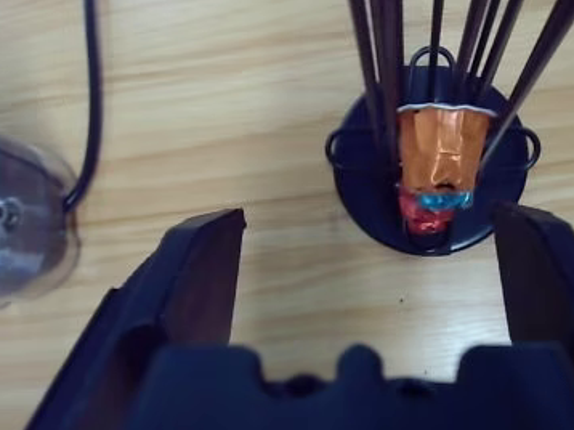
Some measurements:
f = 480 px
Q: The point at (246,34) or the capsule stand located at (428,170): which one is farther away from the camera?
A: point at (246,34)
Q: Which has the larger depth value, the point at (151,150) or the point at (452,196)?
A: point at (151,150)
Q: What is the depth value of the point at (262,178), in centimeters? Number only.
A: 29.0
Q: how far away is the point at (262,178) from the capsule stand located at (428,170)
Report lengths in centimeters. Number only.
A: 15.9
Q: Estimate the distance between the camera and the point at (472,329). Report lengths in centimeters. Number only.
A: 24.8
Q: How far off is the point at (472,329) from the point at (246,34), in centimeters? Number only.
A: 22.3
